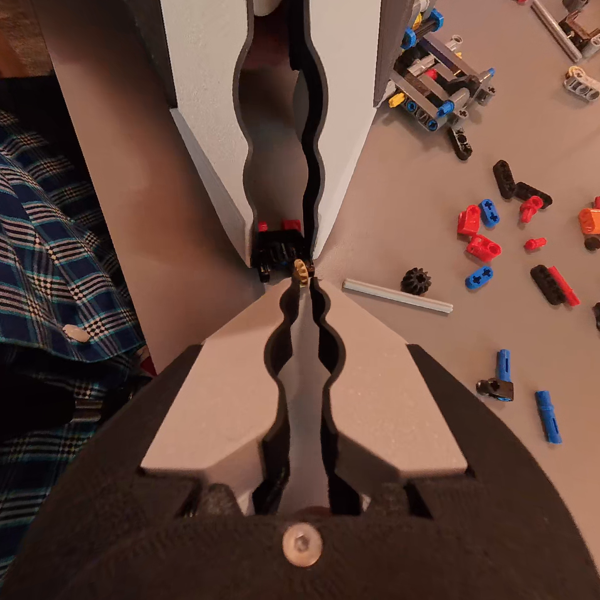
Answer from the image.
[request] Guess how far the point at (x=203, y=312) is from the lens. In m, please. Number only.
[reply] 0.150
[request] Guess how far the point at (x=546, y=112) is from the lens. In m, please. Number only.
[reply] 0.220
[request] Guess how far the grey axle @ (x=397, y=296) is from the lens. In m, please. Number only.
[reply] 0.161
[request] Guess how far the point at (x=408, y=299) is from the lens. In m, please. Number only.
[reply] 0.162
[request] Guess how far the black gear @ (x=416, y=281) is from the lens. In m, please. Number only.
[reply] 0.160
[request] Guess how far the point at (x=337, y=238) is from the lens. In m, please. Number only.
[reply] 0.171
